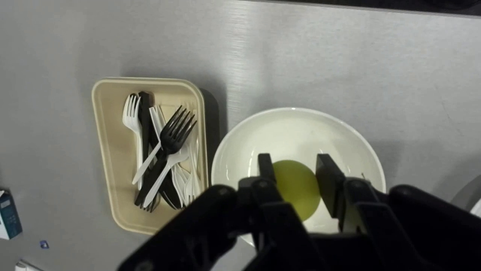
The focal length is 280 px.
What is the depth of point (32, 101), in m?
0.434
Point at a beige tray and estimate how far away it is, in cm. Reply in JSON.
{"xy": [171, 99], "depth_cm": 36.9}
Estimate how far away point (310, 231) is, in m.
0.326
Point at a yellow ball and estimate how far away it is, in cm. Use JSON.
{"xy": [298, 186], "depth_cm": 15.8}
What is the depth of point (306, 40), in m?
0.306
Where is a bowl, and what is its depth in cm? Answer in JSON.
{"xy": [294, 133], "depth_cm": 32.8}
